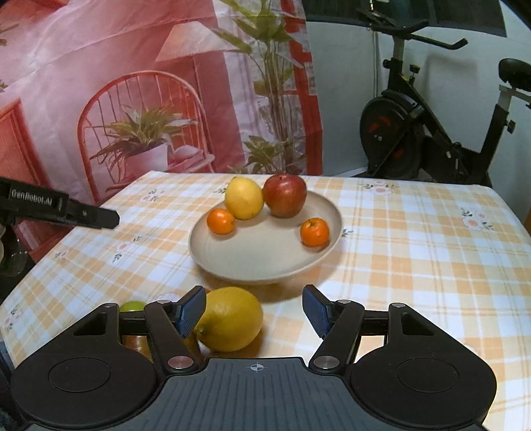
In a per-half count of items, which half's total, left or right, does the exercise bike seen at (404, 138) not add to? left
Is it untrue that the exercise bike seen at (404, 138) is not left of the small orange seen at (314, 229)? no
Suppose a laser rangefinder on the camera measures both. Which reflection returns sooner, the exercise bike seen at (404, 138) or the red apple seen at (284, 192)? the red apple
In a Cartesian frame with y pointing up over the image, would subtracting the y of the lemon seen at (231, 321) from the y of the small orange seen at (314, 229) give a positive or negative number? positive
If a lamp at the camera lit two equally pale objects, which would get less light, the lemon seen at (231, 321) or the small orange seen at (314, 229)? the small orange
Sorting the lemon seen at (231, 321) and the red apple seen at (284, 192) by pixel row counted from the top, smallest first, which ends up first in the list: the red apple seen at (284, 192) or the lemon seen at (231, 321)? the red apple
